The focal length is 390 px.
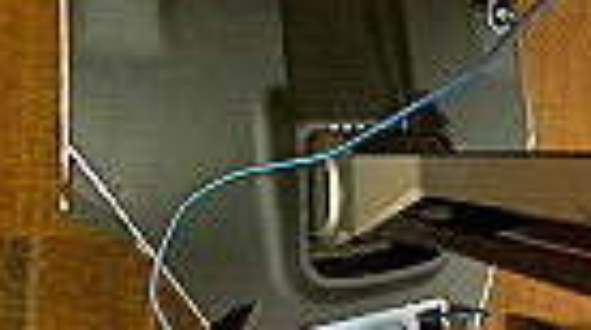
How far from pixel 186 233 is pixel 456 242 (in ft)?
0.83

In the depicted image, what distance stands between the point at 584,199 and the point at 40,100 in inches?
27.58

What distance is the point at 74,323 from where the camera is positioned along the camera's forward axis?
25.43 inches

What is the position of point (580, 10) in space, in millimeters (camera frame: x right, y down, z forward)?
(844, -458, 1102)

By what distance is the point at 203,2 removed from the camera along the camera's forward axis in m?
0.43

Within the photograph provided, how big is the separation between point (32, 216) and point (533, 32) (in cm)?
121.6

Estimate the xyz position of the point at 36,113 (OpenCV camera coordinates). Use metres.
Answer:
(-0.401, -0.080, 0.618)

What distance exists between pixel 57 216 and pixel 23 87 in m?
0.20

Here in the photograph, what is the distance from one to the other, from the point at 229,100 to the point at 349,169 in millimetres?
158

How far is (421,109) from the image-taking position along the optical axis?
0.52 m

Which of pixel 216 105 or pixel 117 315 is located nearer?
pixel 216 105

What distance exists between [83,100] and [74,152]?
0.05m

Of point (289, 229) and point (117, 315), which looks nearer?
point (289, 229)

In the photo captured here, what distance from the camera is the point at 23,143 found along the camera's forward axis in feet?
2.01

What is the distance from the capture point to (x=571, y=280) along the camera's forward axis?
20.0 cm

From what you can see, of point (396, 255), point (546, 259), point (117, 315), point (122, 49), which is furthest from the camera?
point (117, 315)

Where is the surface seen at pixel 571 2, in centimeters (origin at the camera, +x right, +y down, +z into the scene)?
(80.5, -47.5, 108.5)

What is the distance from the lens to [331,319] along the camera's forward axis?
1.468 ft

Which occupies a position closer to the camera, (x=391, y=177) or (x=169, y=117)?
(x=391, y=177)

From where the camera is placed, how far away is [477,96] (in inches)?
22.35

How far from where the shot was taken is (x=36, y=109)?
61.8cm

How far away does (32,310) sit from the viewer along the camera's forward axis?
62.5 cm

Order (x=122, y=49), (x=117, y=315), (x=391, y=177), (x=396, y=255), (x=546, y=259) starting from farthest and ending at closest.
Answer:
(x=117, y=315), (x=396, y=255), (x=122, y=49), (x=391, y=177), (x=546, y=259)
